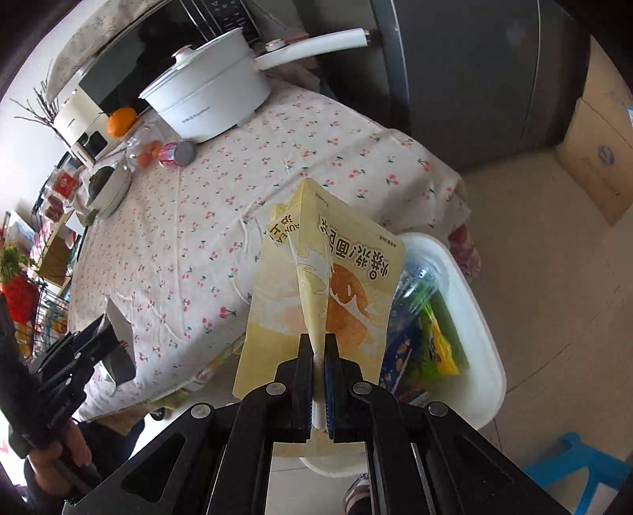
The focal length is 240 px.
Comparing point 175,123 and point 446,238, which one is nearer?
point 446,238

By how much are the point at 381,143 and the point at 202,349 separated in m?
0.312

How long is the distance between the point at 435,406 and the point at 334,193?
0.215m

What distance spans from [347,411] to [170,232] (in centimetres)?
35.8

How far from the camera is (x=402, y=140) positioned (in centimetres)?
23.9

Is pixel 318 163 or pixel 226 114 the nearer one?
pixel 318 163

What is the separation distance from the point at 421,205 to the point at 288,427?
0.821ft

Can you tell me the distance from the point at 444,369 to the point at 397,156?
0.260 meters

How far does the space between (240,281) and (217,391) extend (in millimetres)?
435

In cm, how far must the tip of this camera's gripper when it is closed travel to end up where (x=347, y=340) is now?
1.6

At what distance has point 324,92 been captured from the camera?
57.8cm

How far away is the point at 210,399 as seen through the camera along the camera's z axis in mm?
520

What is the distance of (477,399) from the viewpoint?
194 millimetres

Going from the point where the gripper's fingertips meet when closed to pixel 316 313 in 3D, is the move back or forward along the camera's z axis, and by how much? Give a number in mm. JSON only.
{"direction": "back", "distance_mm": 28}

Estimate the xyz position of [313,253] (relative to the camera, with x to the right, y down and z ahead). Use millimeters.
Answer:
(-2, -11, 111)

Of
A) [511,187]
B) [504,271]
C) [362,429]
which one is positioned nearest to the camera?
[362,429]

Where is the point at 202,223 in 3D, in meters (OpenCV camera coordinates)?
(-0.154, -0.074, 0.294)

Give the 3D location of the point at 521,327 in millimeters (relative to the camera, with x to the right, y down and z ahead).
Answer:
(435, 104, 380)

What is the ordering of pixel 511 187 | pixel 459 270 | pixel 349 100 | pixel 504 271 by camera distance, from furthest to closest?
pixel 349 100
pixel 511 187
pixel 504 271
pixel 459 270

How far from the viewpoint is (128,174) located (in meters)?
0.459

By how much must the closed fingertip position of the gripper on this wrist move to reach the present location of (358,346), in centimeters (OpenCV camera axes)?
(2.3, 0.3, 0.9)

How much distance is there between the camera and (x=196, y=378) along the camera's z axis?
0.289m

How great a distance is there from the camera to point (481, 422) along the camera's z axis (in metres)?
0.161

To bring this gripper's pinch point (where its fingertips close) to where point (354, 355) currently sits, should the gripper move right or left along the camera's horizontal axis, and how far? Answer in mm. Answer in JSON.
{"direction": "right", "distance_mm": 20}

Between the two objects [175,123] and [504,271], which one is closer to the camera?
[175,123]

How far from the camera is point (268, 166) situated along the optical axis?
0.294 m

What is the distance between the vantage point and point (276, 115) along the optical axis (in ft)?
1.138
